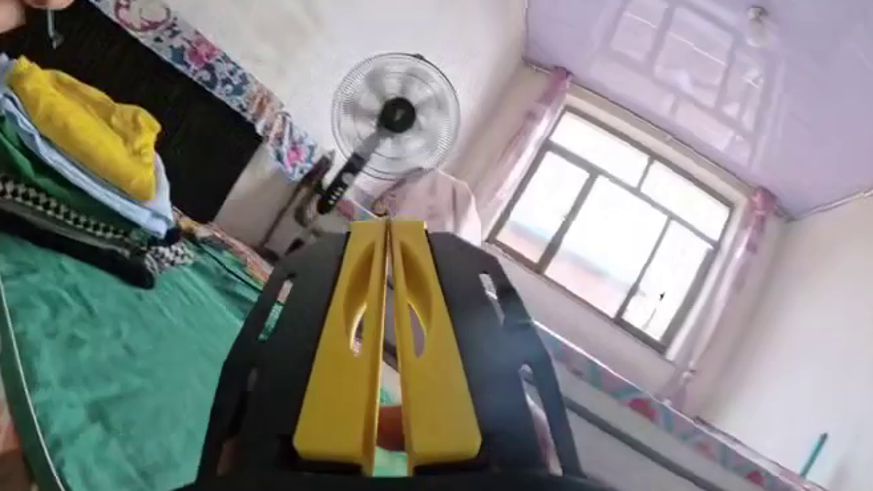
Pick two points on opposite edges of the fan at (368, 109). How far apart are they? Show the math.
True span ≈ 59.4 cm
Edges: (352, 69), (397, 179)
Apparent span = √((397 - 352)² + (179 - 69)²) = 119 px
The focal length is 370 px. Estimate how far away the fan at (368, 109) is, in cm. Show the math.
Distance from the camera = focal length · true span / apparent span = 370 · 59.4 / 119 = 184.7 cm
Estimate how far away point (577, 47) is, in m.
4.19
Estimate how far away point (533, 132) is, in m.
4.65
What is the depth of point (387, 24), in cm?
237.8
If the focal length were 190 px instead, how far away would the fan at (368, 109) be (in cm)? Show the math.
Distance from the camera = focal length · true span / apparent span = 190 · 59.4 / 119 = 94.8 cm
